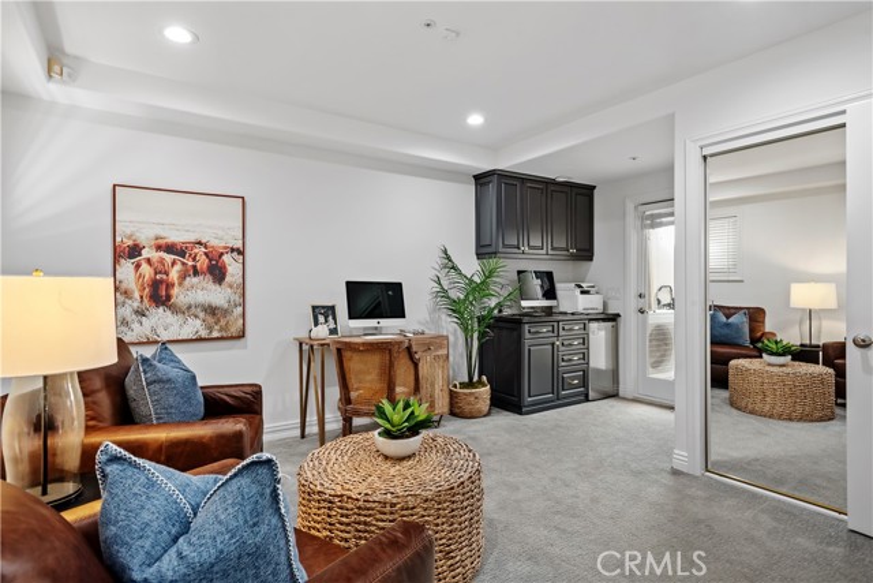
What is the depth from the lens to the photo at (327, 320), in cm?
372.2
